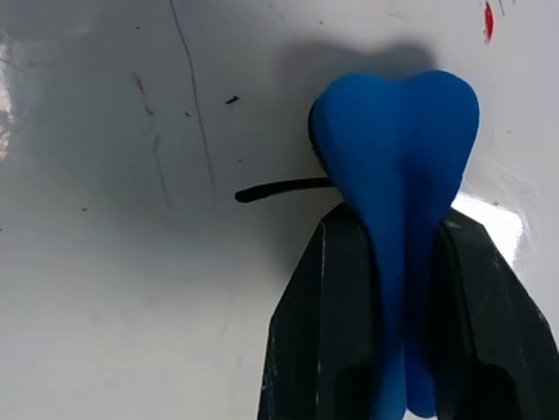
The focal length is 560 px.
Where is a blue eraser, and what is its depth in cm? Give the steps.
Location: (396, 150)
Edges: (392, 78), (404, 413)
Size in the image = √((404 - 392)² + (413 - 78)²) = 335 px
Actual size ≈ 6.8 cm
Depth = focal length · actual size / size in the image = 560 · 6.8 / 335 = 11.4 cm
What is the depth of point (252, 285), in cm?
13.6
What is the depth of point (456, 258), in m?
0.097
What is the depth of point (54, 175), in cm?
12.1
